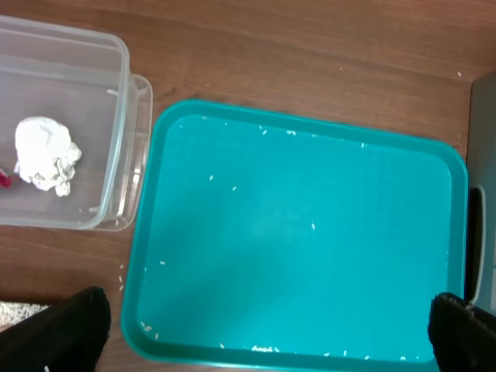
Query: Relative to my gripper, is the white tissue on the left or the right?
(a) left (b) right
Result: a
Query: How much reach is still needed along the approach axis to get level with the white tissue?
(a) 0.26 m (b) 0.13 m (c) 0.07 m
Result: a
